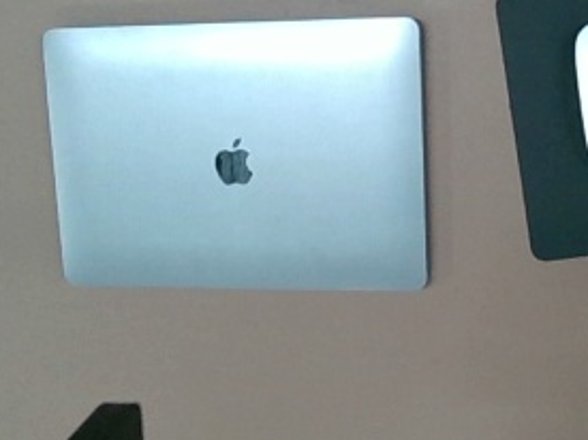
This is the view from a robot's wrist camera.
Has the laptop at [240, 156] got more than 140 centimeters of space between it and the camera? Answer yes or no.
No

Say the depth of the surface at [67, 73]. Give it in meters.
Roughly 0.696 meters

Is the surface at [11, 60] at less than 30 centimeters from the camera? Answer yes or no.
No

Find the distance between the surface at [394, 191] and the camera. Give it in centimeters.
Roughly 63.8 centimeters

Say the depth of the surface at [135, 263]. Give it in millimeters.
Roughly 718 millimeters

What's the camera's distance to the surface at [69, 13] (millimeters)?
Roughly 692 millimeters

